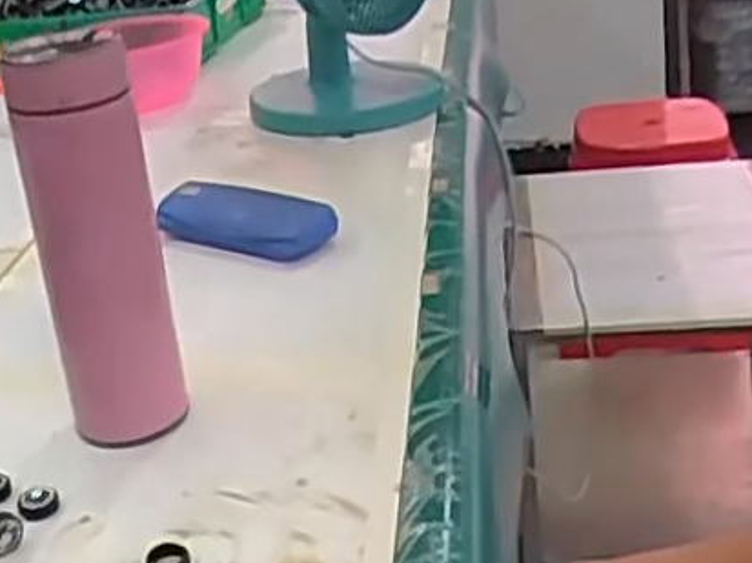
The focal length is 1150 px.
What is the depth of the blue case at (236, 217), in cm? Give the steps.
Edge pixels: (158, 202), (333, 237)
Actual size ≈ 13.4 cm
Size in pixels = √((333 − 158)² + (237 − 202)²) = 178 px
Depth = focal length × actual size ÷ size in pixels = 1150 × 13.4 ÷ 178 = 86.6 cm
